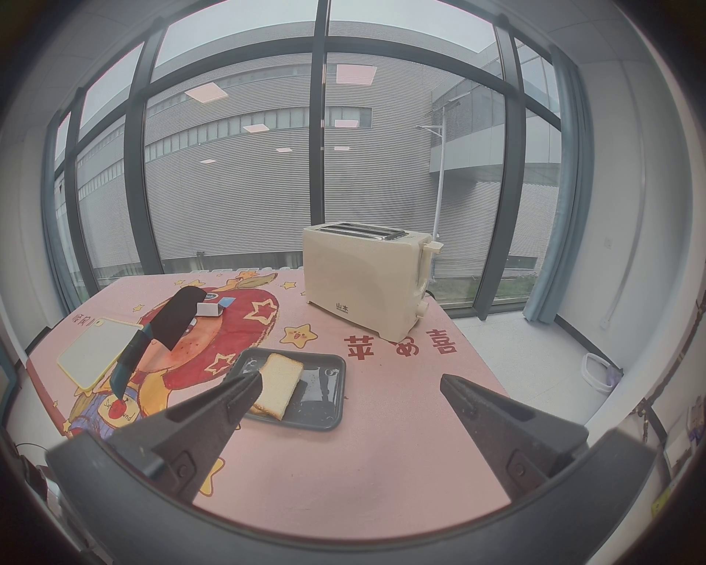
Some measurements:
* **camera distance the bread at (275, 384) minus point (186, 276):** -335 mm
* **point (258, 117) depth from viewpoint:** 903 mm
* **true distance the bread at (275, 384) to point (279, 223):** 1225 mm
